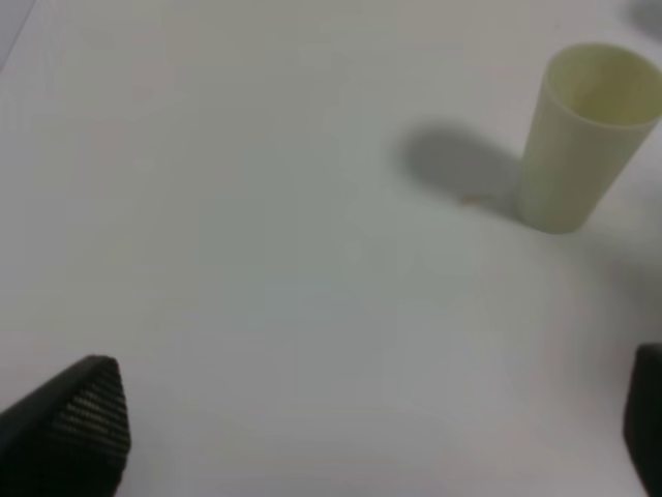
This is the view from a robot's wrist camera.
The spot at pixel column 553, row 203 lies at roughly 38.5 centimeters from the camera.
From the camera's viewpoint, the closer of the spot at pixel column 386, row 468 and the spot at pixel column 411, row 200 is the spot at pixel column 386, row 468.
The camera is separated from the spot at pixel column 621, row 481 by 30.8 centimeters.
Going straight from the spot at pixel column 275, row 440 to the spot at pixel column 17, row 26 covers 42.3 centimeters.
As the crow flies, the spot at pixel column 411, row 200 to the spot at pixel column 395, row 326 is 10.1 centimeters.
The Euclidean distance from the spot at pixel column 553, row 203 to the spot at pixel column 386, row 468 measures 18.8 centimeters.
